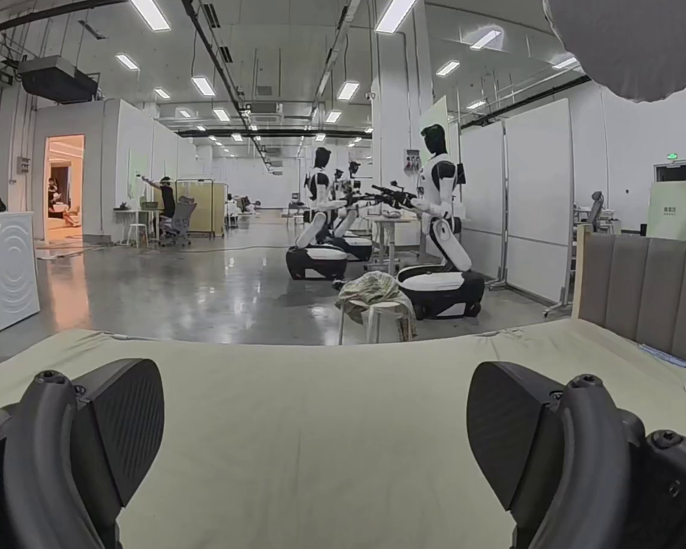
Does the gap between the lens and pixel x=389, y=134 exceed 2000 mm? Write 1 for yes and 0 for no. 1
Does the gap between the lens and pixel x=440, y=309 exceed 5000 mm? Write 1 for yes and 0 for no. 0
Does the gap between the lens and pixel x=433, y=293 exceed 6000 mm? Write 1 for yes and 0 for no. 0
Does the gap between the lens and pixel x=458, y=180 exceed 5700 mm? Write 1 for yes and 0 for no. 0
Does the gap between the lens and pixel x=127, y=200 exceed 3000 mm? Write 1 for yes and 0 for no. 1
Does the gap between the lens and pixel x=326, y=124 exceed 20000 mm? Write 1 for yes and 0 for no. 0
